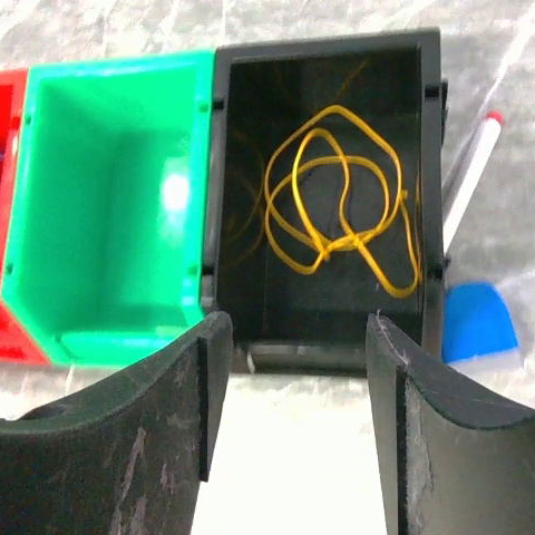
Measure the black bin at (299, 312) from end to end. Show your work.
True size: about 17.9 cm
Opposite edges: (321, 372), (325, 39)
Size in pixels = sqrt((325 - 321)^2 + (372 - 39)^2) = 333 px
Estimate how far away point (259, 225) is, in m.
0.308
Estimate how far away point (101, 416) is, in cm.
7.0
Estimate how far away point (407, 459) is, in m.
0.083
